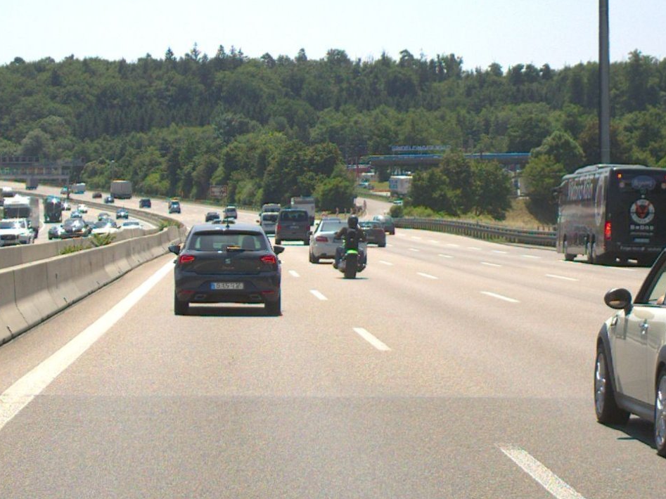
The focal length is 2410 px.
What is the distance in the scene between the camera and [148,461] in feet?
50.0

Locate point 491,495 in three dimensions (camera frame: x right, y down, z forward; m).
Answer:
(0.89, 1.37, 13.54)

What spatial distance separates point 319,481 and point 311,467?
767 millimetres

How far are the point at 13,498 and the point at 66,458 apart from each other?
85.5 inches

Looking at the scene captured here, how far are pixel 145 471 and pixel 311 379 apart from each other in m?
8.30

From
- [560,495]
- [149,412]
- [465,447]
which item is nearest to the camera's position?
[560,495]

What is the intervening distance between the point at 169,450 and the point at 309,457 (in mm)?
1101

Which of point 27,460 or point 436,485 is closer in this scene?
point 436,485

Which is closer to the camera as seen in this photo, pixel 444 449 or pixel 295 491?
pixel 295 491

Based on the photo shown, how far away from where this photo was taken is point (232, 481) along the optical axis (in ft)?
46.9

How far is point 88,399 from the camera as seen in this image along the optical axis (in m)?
20.4

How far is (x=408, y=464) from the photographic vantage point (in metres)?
15.2

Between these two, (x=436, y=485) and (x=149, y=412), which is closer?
(x=436, y=485)

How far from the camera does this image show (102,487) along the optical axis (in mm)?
13796

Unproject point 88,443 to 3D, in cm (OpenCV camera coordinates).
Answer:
(-168, 132, 1646)

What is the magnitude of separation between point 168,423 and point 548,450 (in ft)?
10.8

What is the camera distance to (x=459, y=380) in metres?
23.2

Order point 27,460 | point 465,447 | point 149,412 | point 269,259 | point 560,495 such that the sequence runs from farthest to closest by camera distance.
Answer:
point 269,259
point 149,412
point 465,447
point 27,460
point 560,495

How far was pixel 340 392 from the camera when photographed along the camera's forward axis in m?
21.3

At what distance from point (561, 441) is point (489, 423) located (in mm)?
1518

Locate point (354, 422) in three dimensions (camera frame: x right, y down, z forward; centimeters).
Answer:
(16, 131, 1828)

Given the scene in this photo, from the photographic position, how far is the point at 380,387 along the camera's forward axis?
72.1 feet

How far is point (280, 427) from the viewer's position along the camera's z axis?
17896 mm
